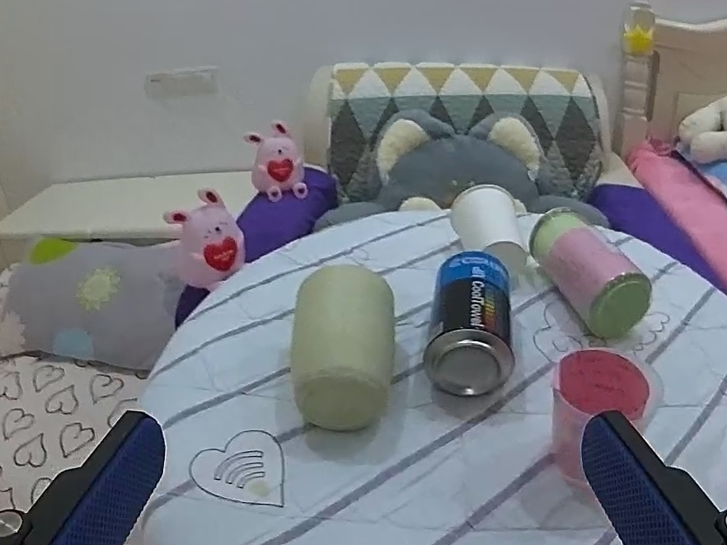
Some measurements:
Which of the pale green cup at (342, 345) or the grey plush does not have the other one to its left, from the camera's view? The pale green cup
If the lens is focused on the grey plush, should I tell the photographer to turn the focus nearer or farther to sharpen the pale green cup at (342, 345)? Nearer
Suppose the gripper picks items starting from the bottom of the frame and working up. Which of the pink-green can at (592, 281) or the grey plush does it pick second? The grey plush
If the arm must stay on the far side of the pale green cup at (342, 345) from the grey plush, which side of the pale green cup at (342, 345) should it be on, right or left? Left
For a loop over y counting up from 0 in top-left-origin pixel coordinates, which is reached first, the white paper cup at (490, 219) or the pale green cup at (342, 345)? The white paper cup
If the camera moved only as far as the pink-green can at (592, 281) is away, would it still fall short of the grey plush? Yes
